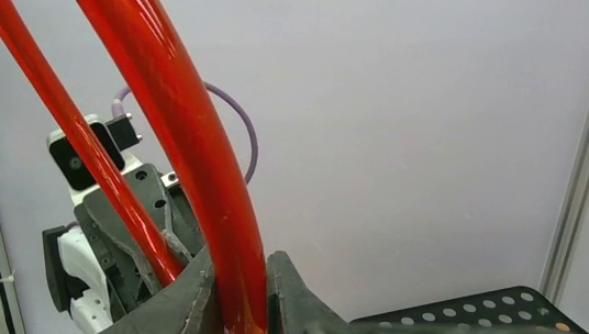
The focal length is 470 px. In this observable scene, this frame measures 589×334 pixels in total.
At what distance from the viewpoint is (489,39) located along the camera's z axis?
784 millimetres

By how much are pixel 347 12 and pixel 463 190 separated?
0.383m

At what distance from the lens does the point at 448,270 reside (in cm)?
92.0

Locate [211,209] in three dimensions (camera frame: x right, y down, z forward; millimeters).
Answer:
(-18, 9, 101)

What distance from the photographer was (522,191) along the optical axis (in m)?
0.899

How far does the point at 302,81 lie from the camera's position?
73.5 centimetres

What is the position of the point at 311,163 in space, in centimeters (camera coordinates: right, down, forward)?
(2.7, -0.5, 78.3)

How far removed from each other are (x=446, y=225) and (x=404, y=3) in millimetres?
401

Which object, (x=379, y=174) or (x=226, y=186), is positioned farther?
(x=379, y=174)

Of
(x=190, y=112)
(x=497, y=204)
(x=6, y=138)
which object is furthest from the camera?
(x=497, y=204)

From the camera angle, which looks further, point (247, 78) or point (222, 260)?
point (247, 78)

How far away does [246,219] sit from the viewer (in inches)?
4.13

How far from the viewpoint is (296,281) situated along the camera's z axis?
108 mm

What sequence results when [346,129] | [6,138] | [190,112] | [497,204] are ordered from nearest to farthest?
[190,112]
[6,138]
[346,129]
[497,204]

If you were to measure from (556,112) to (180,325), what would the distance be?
92.2 cm

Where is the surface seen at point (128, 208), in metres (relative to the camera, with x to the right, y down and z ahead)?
(-0.079, 0.020, 0.218)

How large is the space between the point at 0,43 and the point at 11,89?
0.200 feet

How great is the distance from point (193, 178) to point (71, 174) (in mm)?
257

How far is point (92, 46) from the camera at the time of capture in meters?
0.643

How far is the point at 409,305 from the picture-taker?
0.924m

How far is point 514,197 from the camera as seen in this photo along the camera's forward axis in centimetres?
89.9

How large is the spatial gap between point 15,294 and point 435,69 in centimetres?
76.5
